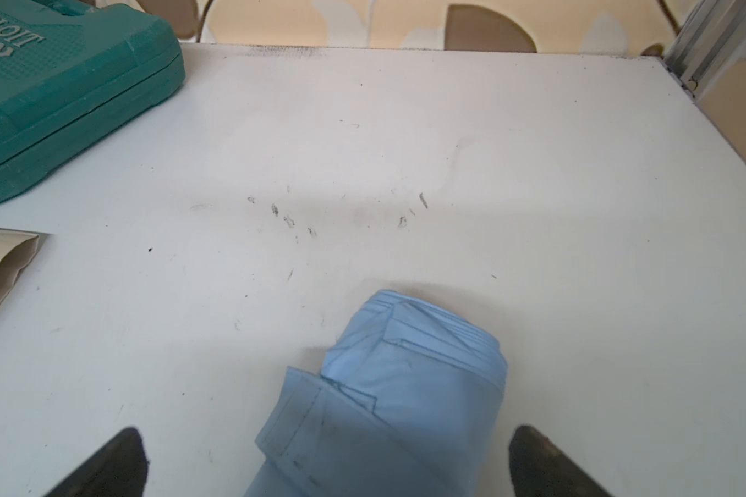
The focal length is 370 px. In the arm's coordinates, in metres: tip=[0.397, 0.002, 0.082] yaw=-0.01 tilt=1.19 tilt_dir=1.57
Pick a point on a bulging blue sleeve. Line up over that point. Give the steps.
Bulging blue sleeve: pixel (376, 435)
Where the gripper would land: (327, 476)
Error right in the picture ≈ 0.016 m
Error up in the picture ≈ 0.011 m
Picture right, in the arm's axes = (cos(yaw), sin(yaw)) = (cos(-0.01), sin(-0.01)) = (1.000, -0.010)
Picture up, in the arm's axes = (-sin(yaw), cos(yaw)) = (0.010, 1.000)
Move = error right * picture right + error up * picture up = 0.016 * (1.000, -0.010) + 0.011 * (0.010, 1.000) = (0.016, 0.011) m
New position = tip + move = (0.397, 0.002) + (0.016, 0.011) = (0.413, 0.013) m
Length of the move = sqrt(0.016^2 + 0.011^2) = 0.019 m
Lined up already (within 0.02 m)? 0.019 < 0.02, so yes
